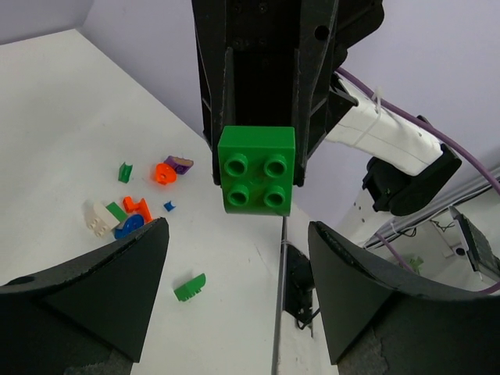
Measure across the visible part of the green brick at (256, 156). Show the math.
Physical size ≈ 3.9 cm
Edge pixels: (255, 213), (257, 126)
Apparent size = √((257 - 255)² + (213 - 126)²) = 87 px
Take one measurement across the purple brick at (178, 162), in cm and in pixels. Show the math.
Physical size ≈ 4.8 cm
Edge pixels: (170, 155), (187, 169)
Apparent size = √((187 - 170)² + (169 - 155)²) = 22 px
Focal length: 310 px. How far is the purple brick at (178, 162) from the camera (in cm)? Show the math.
Depth = focal length × physical size / apparent size = 310 × 4.8 / 22 = 67.6 cm
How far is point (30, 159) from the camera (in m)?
0.44
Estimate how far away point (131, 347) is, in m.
0.11
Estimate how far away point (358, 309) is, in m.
0.08
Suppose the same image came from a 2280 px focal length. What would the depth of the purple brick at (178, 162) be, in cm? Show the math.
Depth = focal length × physical size / apparent size = 2280 × 4.8 / 22 = 497.5 cm
